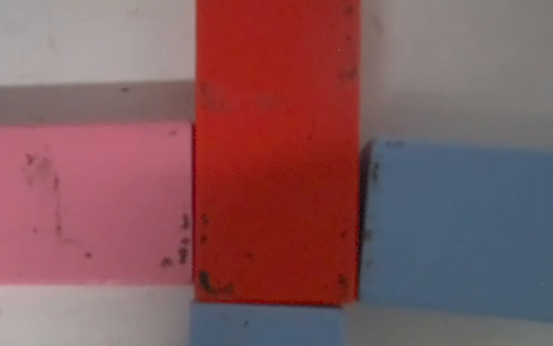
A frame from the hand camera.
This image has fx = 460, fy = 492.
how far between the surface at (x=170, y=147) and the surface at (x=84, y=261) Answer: From the surface at (x=170, y=147) to the surface at (x=84, y=261) it is 1.0 inches.
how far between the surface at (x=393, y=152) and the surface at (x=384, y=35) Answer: From the surface at (x=393, y=152) to the surface at (x=384, y=35) it is 1.1 inches.
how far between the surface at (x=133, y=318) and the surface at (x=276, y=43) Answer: From the surface at (x=133, y=318) to the surface at (x=276, y=43) it is 2.3 inches.
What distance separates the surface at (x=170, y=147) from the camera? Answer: Seen from the camera, the surface at (x=170, y=147) lies at a depth of 3.4 inches.
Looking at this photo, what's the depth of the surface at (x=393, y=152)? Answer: Looking through the camera, the surface at (x=393, y=152) is about 3.4 inches away.
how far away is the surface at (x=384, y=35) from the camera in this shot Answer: The depth of the surface at (x=384, y=35) is 4.0 inches.
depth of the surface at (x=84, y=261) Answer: The distance between the lens and the surface at (x=84, y=261) is 3.3 inches.
